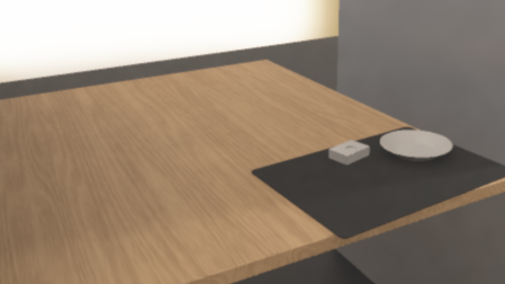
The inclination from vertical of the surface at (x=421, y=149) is 89°.
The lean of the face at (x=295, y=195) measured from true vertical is 89°.
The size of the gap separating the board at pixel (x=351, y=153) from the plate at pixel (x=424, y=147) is 0.9 inches.
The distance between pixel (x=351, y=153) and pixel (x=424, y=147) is 6.6 inches.
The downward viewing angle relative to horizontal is 22°.
